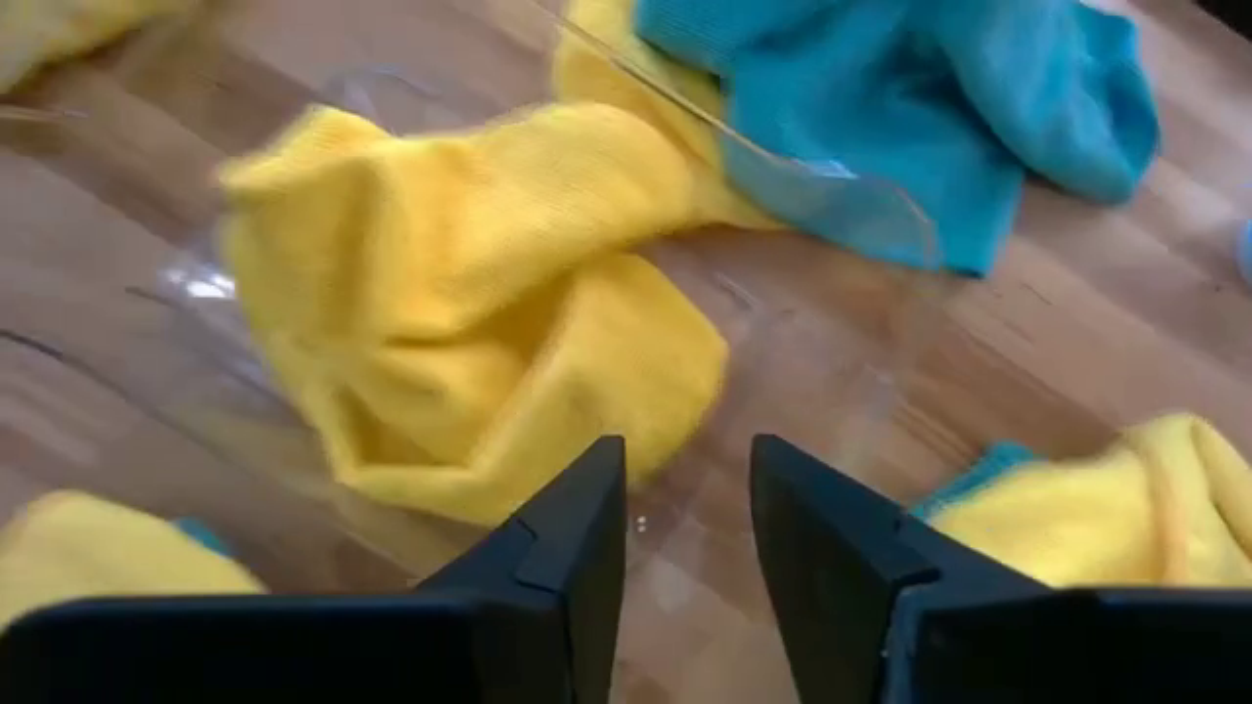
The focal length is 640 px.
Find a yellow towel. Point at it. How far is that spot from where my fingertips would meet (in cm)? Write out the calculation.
Where the fingertips would meet: at (699, 460), depth ~ 10.9 cm
Yellow towel: at (476, 341), depth ~ 20.9 cm
Ahead = object depth - fingertip depth = 20.9 - 10.9 = 10.0 cm
Right of the fingertips ~ -6.4 cm
Down from the fingertips ~ -2.2 cm
Straight-line distance = sqrt(ahead**2 + right**2 + down**2) = sqrt(10.0**2 + (-6.4)**2 + (-2.2)**2) = 12.1 cm
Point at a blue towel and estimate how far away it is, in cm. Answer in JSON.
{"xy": [932, 94], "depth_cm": 28.5}
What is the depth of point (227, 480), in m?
0.247
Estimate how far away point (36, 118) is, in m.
0.256
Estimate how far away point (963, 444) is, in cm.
29.4
